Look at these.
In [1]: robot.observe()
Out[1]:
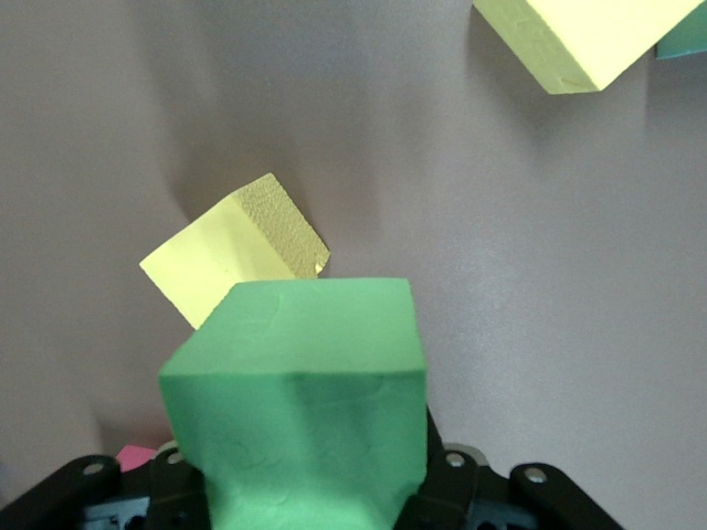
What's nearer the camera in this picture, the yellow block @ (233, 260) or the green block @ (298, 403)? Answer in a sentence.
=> The closer one is the green block.
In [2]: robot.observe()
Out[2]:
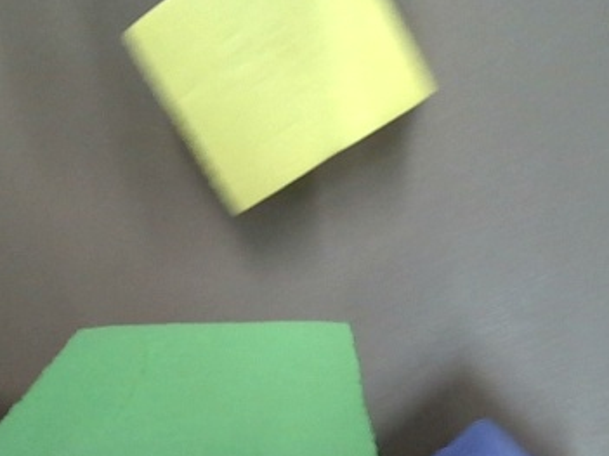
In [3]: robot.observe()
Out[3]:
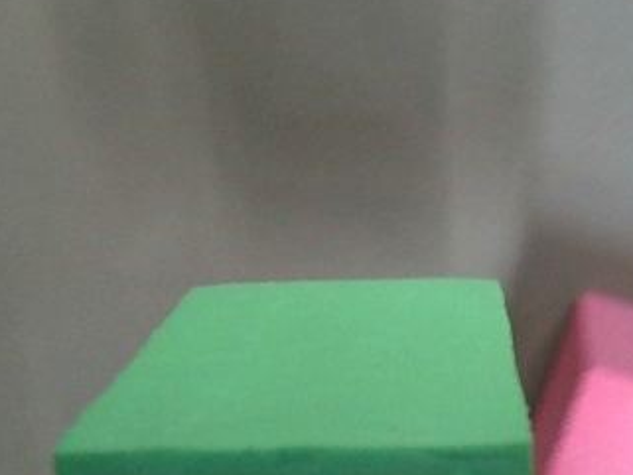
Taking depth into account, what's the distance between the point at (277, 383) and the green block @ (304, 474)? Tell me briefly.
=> About 1.9 centimeters, straight-line.
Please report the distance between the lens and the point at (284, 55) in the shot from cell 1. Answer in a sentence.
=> I'd estimate 22.1 centimeters.
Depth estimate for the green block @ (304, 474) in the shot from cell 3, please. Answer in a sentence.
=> I'd say 9.2 centimeters.
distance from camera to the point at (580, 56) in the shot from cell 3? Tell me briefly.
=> Looks like 21.4 centimeters.
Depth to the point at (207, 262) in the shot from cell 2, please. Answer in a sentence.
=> The depth is 26.3 centimeters.
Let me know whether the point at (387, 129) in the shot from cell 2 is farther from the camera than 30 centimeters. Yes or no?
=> No.
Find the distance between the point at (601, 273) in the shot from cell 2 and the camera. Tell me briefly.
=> Somewhere near 24.8 centimeters.
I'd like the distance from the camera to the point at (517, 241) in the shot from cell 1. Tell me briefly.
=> 24.3 centimeters or so.
